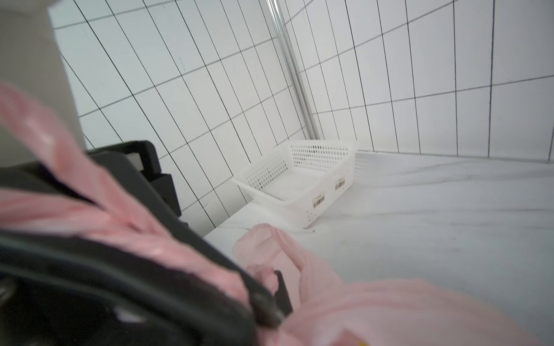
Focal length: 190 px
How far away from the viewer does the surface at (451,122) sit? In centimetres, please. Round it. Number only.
46
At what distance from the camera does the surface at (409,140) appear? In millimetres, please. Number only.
556
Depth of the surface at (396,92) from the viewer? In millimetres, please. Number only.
525
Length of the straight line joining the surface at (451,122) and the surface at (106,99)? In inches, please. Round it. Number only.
33
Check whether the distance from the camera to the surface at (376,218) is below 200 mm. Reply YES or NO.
NO
